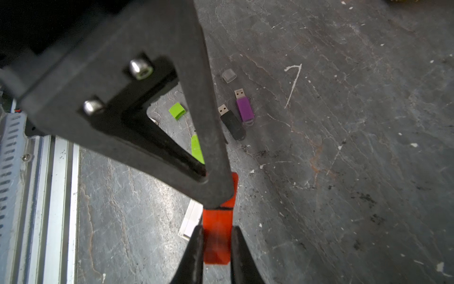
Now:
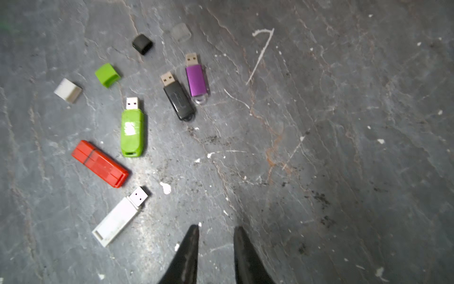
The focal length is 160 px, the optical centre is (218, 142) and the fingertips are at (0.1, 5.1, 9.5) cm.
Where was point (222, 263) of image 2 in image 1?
[284, 259]
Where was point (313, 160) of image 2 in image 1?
[353, 165]
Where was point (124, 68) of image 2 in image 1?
[187, 104]
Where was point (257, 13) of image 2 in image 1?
[286, 54]
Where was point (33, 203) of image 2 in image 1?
[126, 211]
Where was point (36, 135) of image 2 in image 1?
[126, 160]
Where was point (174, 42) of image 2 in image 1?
[224, 82]
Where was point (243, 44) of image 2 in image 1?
[278, 78]
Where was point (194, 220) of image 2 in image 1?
[255, 221]
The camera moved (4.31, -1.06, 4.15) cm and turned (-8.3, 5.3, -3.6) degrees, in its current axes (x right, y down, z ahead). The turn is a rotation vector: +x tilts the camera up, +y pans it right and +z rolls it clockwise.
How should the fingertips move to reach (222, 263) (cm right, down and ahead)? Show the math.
Same point in image 1: (284, 259)
Lens distortion: small
Corrected for the turn = (284, 259) rotated by (8.3, -5.3, 3.6) degrees = (257, 227)
Disparity in y = 227 - 263 = -36 px
Pixels from centre = 227 - 142 = 85 px
Depth = (focal length * move down - pixels from centre * move ahead) / disparity = (160 * (-1.06) - 85 * 4.15) / (-36) = (-169.6 - 352.75) / (-36) = -522.35 / (-36) = 14.5 cm
Right of the camera ~ 0.3 cm
Down from the camera ~ 10.3 cm
From the fingertips = (right, down, depth) - fingertips = (0.3, 10.3, 14.5) - (0.1, 5.1, 9.5) = (0.2, 5.2, 5.0) cm
Is that point where the fingertips would close? no
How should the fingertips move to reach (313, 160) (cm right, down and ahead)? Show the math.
Same point in image 1: (353, 165)
Lens distortion: small
Corrected for the turn = (353, 165) rotated by (8.3, -5.3, 3.6) degrees = (327, 148)
Disparity in x = 327 - 313 = 14 px
Pixels from centre = 327 - 218 = 109 px
Depth = (focal length * move right - pixels from centre * move ahead) / disparity = (160 * 4.31 - 109 * 4.15) / 14 = (689.6 - 452.35) / 14 = 237.25 / 14 = 16.9 cm
Right of the camera ~ 10.1 cm
Down from the camera ~ 1.8 cm
From the fingertips = (right, down, depth) - fingertips = (10.1, 1.8, 16.9) - (0.1, 5.1, 9.5) = (10.0, -3.3, 7.4) cm
Is that point where the fingertips would close? no
